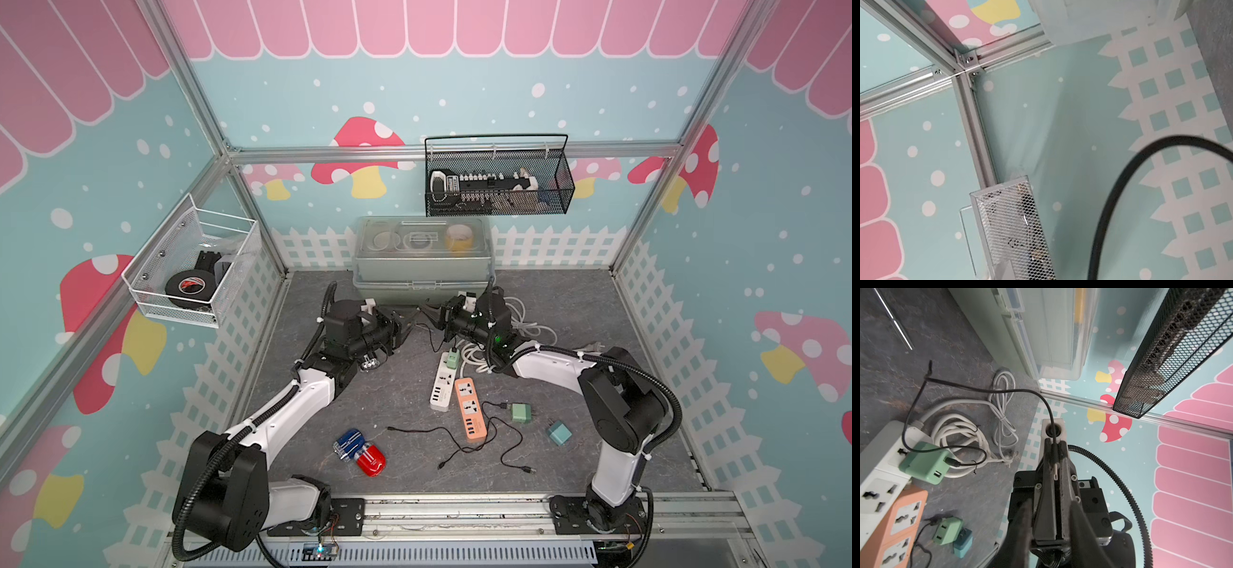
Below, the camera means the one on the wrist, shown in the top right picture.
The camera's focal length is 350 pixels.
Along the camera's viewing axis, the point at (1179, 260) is 0.579 metres out.
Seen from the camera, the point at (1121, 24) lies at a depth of 0.307 metres.
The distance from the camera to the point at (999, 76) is 0.715 metres.
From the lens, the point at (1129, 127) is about 0.643 metres away.
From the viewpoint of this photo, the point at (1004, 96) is 0.705 metres away.
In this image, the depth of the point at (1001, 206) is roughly 0.505 metres.
